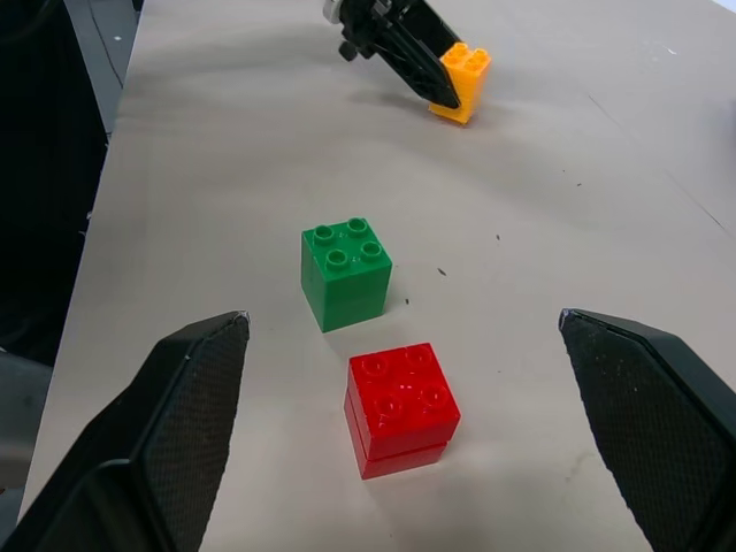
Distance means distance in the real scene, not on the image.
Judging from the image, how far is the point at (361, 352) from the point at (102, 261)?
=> about 13.1 cm
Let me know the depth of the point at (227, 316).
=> about 9.4 cm
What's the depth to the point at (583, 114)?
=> about 35.8 cm
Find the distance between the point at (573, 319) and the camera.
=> about 9.7 cm
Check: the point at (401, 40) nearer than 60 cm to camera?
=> yep
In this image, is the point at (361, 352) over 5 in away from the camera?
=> yep
